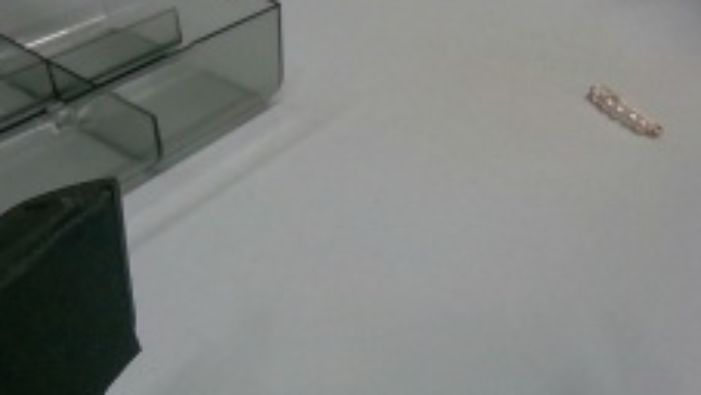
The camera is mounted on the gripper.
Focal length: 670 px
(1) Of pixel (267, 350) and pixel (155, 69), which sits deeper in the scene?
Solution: pixel (155, 69)
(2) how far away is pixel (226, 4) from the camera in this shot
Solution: 26.5 centimetres
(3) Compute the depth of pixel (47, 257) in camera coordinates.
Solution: 7.2 centimetres
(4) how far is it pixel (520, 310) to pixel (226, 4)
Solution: 16.2 centimetres
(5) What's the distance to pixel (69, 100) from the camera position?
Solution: 20.0 centimetres
